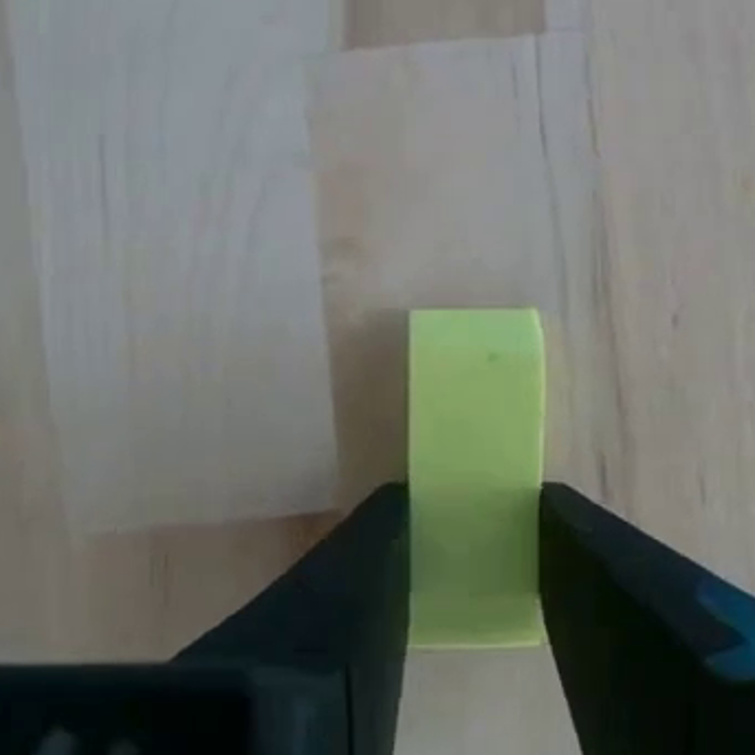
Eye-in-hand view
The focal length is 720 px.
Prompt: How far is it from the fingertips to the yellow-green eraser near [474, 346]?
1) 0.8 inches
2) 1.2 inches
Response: 2)

